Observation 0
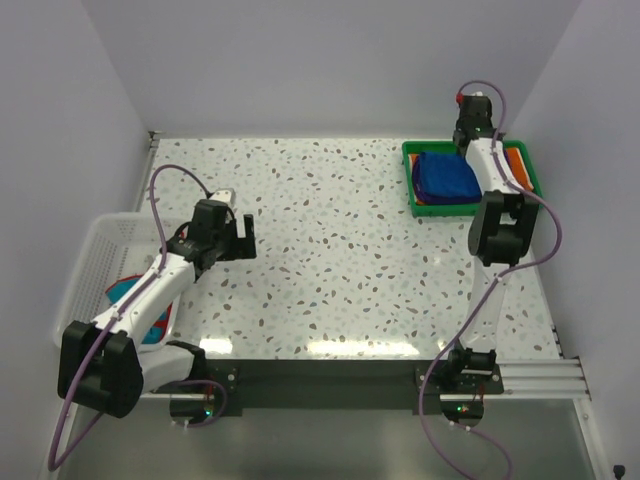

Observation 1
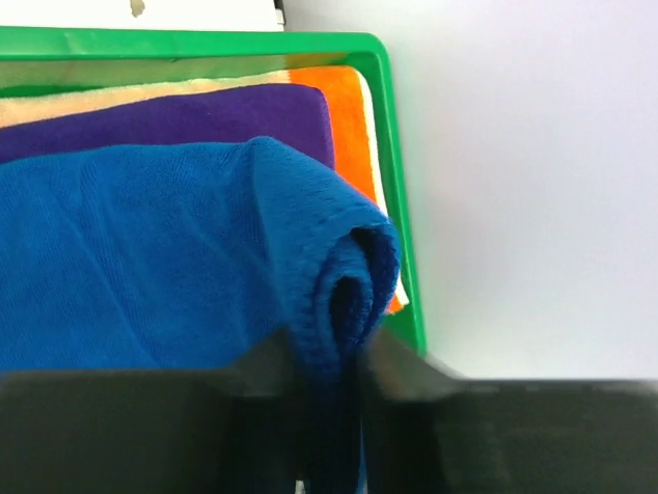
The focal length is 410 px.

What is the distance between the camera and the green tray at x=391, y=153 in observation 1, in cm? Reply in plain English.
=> The estimated depth of the green tray at x=391, y=153 in observation 1 from the camera is 27.9 centimeters.
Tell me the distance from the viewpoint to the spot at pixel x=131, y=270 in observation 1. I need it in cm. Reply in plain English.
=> Relative to the camera, the spot at pixel x=131, y=270 in observation 1 sits at a depth of 16.8 centimeters.
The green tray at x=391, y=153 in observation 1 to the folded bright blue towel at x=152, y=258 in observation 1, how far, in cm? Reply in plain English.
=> Straight-line distance, the green tray at x=391, y=153 in observation 1 to the folded bright blue towel at x=152, y=258 in observation 1: 17.3 centimeters.
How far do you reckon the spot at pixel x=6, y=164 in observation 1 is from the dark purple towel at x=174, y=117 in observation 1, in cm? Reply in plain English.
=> distance from the spot at pixel x=6, y=164 in observation 1 to the dark purple towel at x=174, y=117 in observation 1 is roughly 7.0 centimeters
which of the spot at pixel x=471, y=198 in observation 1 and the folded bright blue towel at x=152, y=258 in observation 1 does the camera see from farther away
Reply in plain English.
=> From the camera's viewpoint, the farther of the spot at pixel x=471, y=198 in observation 1 and the folded bright blue towel at x=152, y=258 in observation 1 is the spot at pixel x=471, y=198 in observation 1.
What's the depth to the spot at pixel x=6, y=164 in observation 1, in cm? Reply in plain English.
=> The distance from the camera to the spot at pixel x=6, y=164 in observation 1 is 15.7 centimeters.
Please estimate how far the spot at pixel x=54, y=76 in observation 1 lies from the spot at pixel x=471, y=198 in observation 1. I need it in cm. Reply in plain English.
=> The spot at pixel x=54, y=76 in observation 1 and the spot at pixel x=471, y=198 in observation 1 sit about 23.2 centimeters from each other.
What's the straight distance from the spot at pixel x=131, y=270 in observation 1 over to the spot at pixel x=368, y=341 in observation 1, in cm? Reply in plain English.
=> Measured in 3D, the distance from the spot at pixel x=131, y=270 in observation 1 to the spot at pixel x=368, y=341 in observation 1 is 11.6 centimeters.
